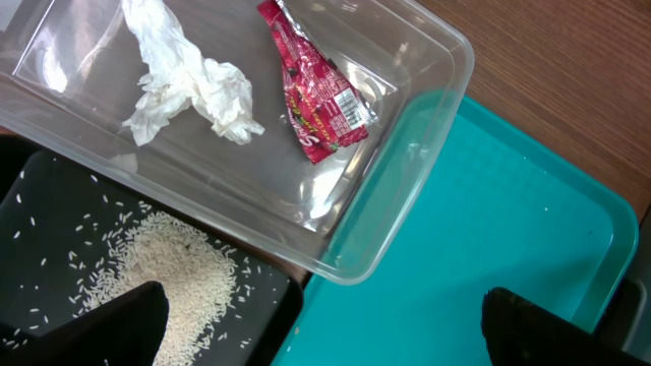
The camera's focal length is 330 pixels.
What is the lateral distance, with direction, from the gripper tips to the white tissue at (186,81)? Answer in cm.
10.3 centimetres left.
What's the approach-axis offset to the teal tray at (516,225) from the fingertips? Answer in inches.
About 8.9 inches along the axis.
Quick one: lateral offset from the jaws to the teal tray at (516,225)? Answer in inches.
Just about 8.0 inches right.
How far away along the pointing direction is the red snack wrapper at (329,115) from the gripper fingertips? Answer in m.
It's 0.211 metres.
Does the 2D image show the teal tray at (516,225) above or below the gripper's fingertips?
In the 2D image, the teal tray at (516,225) is above the gripper's fingertips.
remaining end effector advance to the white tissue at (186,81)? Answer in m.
Close to 0.180 metres.
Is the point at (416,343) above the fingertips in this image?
No.
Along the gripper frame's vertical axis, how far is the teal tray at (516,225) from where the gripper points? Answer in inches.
It's 4.8 inches down.
